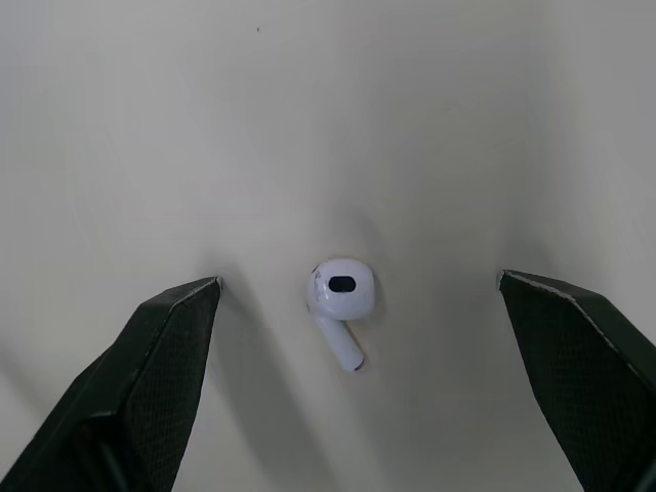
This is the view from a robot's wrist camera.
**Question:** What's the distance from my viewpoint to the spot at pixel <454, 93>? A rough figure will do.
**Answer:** 9 cm

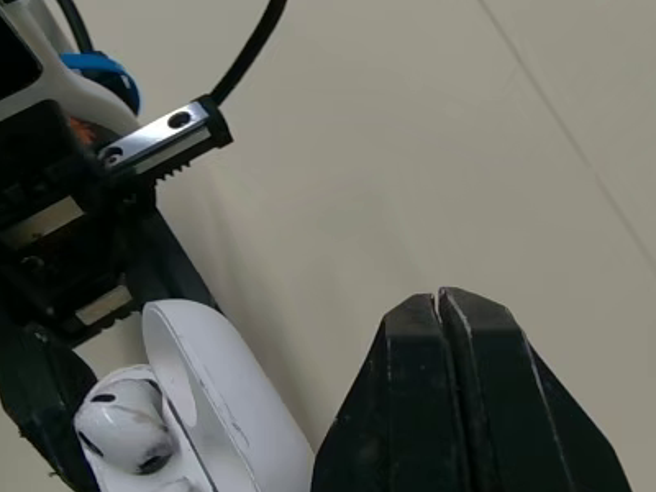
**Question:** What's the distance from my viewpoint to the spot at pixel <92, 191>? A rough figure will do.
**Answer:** 17 cm

